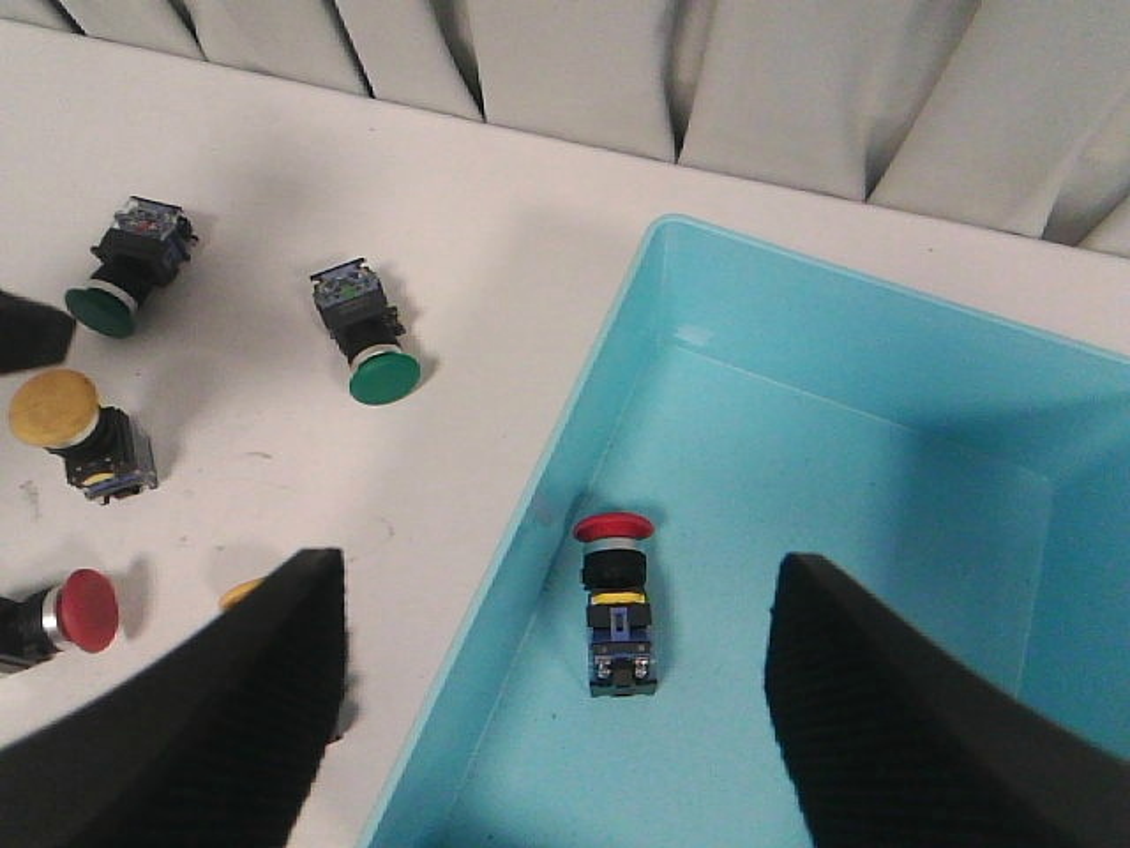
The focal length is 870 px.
Input: Is the width of the green button at (382, 378) smaller than 20 mm?
Output: No.
Input: Taking the green button at (382, 378) as reference, does the yellow button at (53, 407) lie to the right or left of it in the picture?
Output: left
